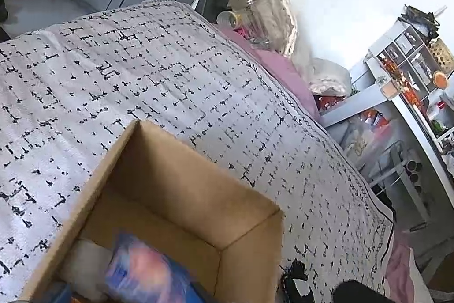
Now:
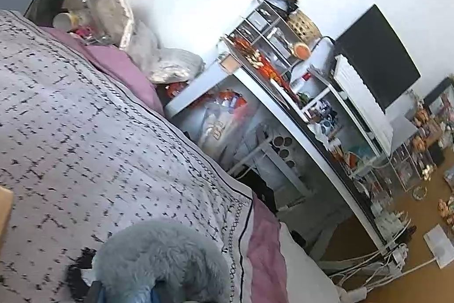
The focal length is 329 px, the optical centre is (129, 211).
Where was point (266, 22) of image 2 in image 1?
[411, 47]
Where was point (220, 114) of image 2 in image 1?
[363, 131]
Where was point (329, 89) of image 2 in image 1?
out of view
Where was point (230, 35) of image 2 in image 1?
[380, 56]
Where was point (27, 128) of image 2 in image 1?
[231, 132]
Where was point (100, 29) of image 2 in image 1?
[261, 32]
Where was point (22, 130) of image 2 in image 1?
[228, 133]
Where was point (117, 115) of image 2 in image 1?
[295, 126]
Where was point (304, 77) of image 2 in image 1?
[438, 106]
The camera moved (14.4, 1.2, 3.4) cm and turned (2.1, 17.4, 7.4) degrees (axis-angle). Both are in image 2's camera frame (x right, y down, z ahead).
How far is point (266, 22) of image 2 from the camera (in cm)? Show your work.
Same point in image 1: (411, 47)
Lens distortion: too large to triangulate
Estimated depth: about 82.1 cm
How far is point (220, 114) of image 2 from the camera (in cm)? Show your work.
Same point in image 1: (363, 131)
Lens distortion: too large to triangulate
Estimated depth: about 102.7 cm
